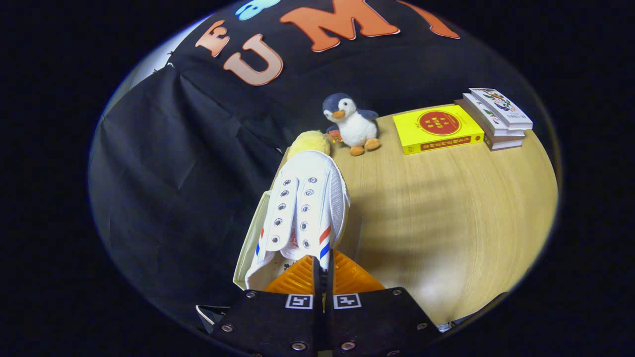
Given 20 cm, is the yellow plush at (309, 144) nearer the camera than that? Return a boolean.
false
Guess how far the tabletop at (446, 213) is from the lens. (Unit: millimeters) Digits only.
258
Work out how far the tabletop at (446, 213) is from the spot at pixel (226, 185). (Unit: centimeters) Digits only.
96.4
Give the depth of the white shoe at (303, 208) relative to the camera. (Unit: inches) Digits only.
5.5
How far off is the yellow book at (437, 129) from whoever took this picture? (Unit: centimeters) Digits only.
34.0
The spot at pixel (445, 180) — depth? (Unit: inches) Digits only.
11.6
